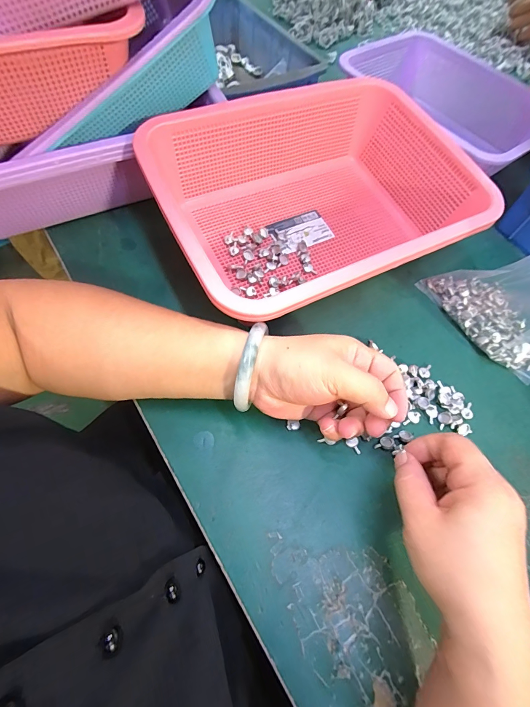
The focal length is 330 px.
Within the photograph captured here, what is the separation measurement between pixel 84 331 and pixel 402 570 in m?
0.29

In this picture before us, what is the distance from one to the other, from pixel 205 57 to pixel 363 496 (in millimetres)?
421

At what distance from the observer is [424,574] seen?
187 mm

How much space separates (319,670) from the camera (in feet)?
0.70

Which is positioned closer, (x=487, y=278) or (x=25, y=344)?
(x=25, y=344)

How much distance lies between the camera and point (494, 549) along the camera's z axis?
174mm

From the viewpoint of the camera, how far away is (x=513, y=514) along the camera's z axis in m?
0.18

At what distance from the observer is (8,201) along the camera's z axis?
0.972 feet

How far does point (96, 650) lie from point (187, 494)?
0.358ft

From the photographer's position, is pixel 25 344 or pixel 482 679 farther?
pixel 25 344

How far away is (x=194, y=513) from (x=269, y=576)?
7.0cm

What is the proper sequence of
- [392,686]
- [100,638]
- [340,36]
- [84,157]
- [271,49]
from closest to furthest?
[100,638] < [392,686] < [84,157] < [271,49] < [340,36]

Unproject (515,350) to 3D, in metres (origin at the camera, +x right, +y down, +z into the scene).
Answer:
(0.244, -0.003, 0.321)

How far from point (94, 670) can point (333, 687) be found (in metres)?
0.15

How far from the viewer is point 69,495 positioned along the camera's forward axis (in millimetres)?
190

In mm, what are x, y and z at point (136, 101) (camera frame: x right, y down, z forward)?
(-118, -231, 303)

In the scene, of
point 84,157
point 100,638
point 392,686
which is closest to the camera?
point 100,638

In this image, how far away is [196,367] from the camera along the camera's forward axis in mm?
238

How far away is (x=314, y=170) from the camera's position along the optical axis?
411 millimetres

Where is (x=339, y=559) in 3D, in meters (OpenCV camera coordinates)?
(0.055, 0.152, 0.244)

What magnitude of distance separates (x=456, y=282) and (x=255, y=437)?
0.28 meters

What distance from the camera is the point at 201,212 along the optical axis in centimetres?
36.7
